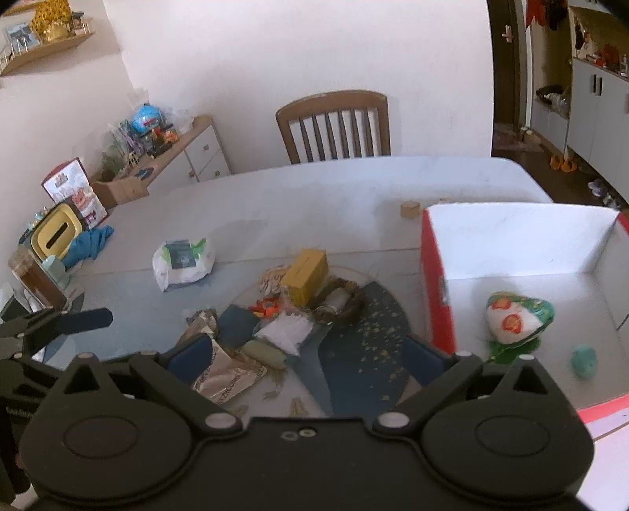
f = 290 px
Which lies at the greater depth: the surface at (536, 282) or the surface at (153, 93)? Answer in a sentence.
That's the surface at (153, 93).
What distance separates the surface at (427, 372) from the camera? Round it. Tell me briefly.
About 10 cm from the camera.
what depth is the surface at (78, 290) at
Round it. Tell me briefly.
Looks like 52 cm.
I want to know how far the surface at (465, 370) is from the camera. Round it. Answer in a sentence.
Its depth is about 7 cm.
